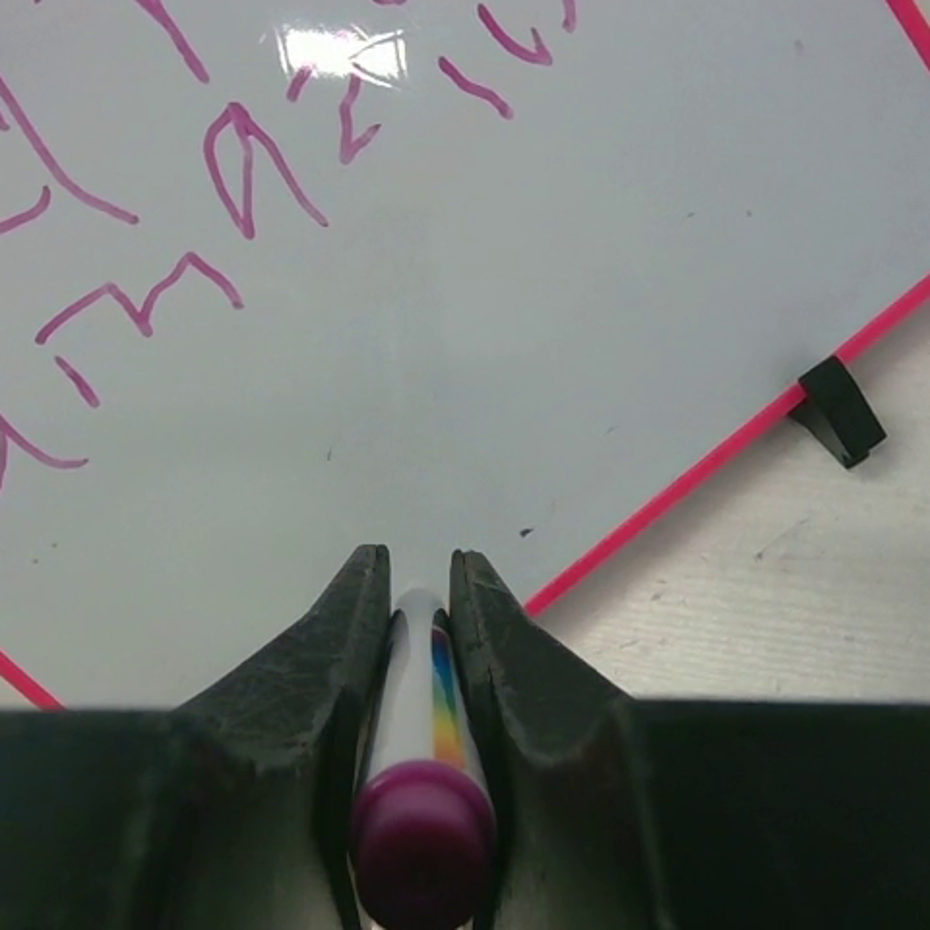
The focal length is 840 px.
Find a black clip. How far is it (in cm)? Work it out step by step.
Position in the image: (841, 413)
Edge pixels: (801, 376), (872, 447)
Span in pixels = √((872 - 801)² + (447 - 376)²) = 100 px
Physical span ≈ 3.2 cm
Distance from the camera = focal length · physical span / span in pixels = 840 · 3.2 / 100 = 26.9 cm
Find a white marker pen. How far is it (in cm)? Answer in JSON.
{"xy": [415, 669], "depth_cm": 10.3}
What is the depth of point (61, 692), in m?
0.286
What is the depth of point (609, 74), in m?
0.245
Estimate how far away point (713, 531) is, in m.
0.289
